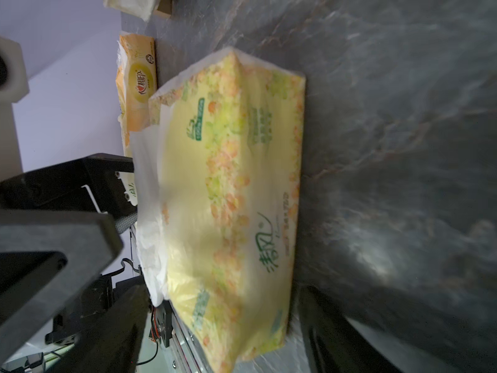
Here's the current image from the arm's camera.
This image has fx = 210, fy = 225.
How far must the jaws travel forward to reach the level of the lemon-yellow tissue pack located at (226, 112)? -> 1.5cm
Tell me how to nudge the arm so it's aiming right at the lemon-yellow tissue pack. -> right 0.1cm, then up 7.5cm
